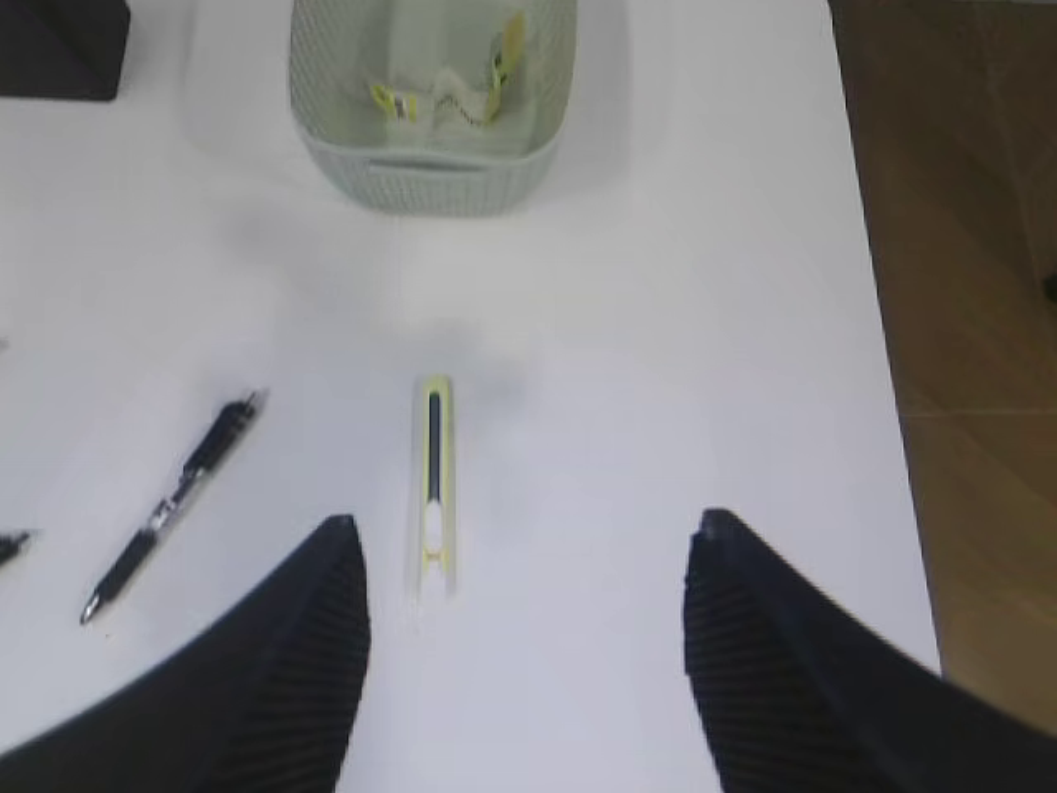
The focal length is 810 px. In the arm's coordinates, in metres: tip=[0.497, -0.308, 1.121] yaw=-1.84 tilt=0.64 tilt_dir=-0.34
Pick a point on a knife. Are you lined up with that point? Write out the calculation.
Knife: at (433, 486)
Where the gripper would land if lowered vertically: (481, 537)
Offset right in the image ~ -0.026 m
Offset up in the image ~ 0.027 m
Image right, in the arm's axes = (cos(yaw), sin(yaw)) = (cos(-1.84), sin(-1.84)) = (-0.266, -0.964)
Image up, in the arm's axes = (-sin(yaw), cos(yaw)) = (0.964, -0.266)
Move = offset right * image right + offset up * image up = -0.026 * (-0.266, -0.964) + 0.027 * (0.964, -0.266) = (0.033, 0.018) m
New position = tip + move = (0.497, -0.308) + (0.033, 0.018) = (0.530, -0.290) m
Length of the move = sqrt(0.033**2 + 0.018**2) = 0.038 m
Lined up (within 0.02 m)? 0.038 >= 0.02, so no
